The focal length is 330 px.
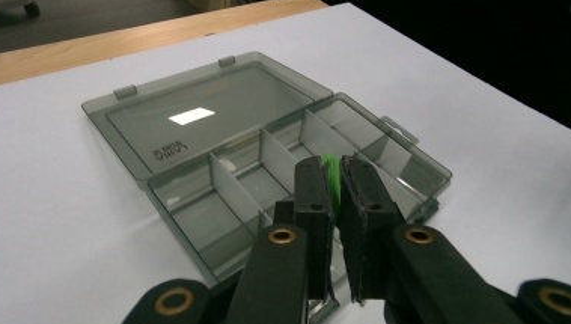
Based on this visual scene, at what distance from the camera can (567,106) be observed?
640 millimetres

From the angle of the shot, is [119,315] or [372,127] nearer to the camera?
[119,315]

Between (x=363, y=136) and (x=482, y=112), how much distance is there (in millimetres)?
202

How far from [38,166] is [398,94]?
1.215 ft

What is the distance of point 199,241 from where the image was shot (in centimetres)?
23.7

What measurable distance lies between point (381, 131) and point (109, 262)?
234 mm

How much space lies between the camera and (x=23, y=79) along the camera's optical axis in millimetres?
363

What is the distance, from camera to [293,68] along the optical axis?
407mm

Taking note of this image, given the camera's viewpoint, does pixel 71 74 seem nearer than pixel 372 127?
No

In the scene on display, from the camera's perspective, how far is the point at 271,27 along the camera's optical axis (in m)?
0.47

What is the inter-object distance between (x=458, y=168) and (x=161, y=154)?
282 millimetres

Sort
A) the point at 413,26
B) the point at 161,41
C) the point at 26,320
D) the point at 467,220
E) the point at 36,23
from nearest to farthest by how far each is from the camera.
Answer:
the point at 26,320, the point at 467,220, the point at 161,41, the point at 413,26, the point at 36,23

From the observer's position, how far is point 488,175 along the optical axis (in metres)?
0.32

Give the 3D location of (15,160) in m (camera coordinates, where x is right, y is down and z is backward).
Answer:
(-0.214, -0.001, -0.267)

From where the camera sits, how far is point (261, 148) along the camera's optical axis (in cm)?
28.1

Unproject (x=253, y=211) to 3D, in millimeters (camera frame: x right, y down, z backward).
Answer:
(-21, 34, -226)

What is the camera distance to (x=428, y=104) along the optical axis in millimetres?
390

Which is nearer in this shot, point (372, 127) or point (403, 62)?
point (372, 127)

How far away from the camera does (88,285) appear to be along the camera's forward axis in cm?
21.0

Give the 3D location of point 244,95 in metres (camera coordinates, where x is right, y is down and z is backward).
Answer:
(-0.043, -0.070, -0.349)

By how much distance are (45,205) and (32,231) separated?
21mm

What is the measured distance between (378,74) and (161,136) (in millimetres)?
280

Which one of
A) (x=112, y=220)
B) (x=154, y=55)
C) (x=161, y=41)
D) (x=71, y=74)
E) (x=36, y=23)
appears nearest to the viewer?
(x=112, y=220)
